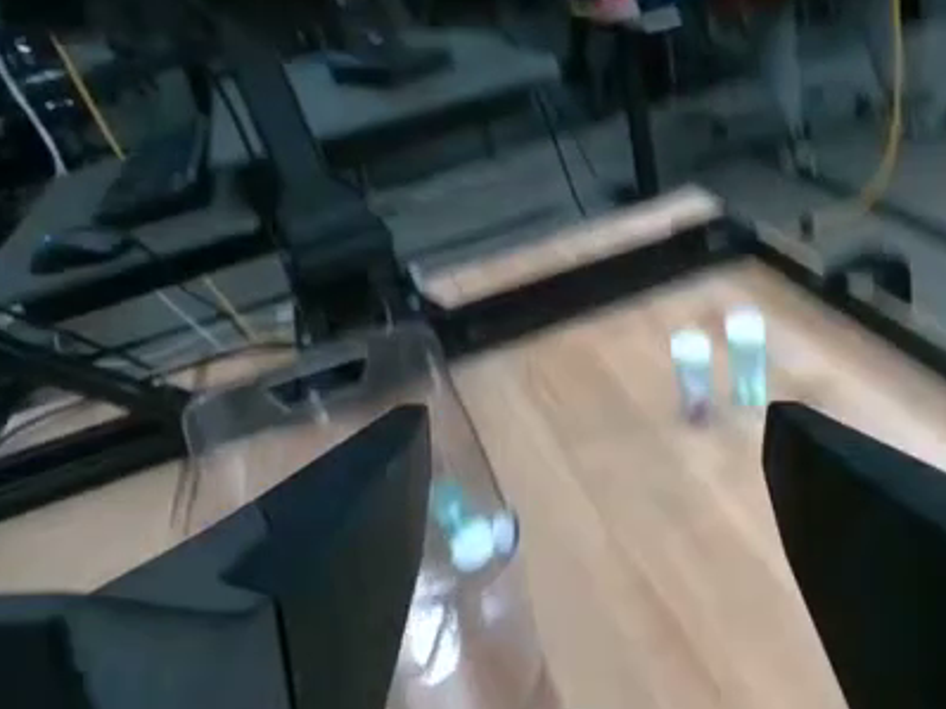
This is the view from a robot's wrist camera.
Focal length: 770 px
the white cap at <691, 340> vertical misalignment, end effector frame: down by 16 centimeters
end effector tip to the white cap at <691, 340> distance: 44 centimeters
